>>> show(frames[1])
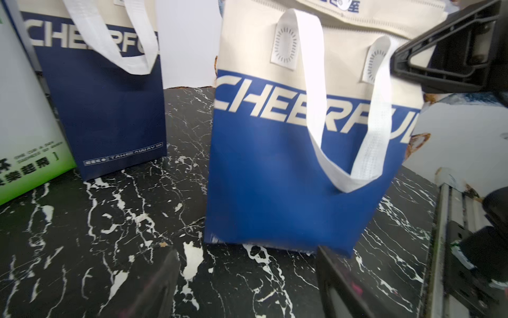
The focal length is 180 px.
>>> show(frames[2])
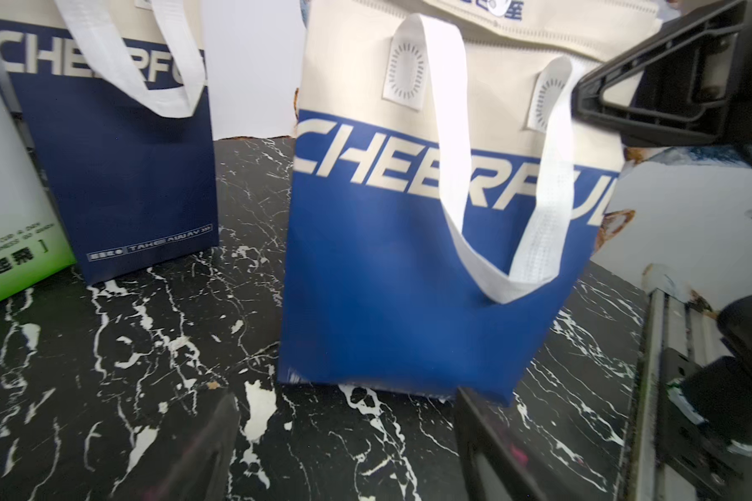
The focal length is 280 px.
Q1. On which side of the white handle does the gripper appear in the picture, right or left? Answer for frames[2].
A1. right

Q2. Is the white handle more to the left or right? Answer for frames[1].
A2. left

